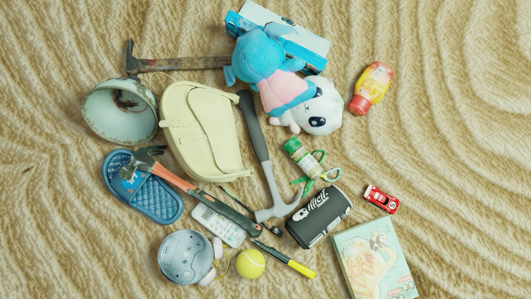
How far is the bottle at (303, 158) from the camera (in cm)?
88.3
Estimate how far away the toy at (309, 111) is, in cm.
88.2
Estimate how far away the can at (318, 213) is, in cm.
85.9
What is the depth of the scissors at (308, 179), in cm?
90.4
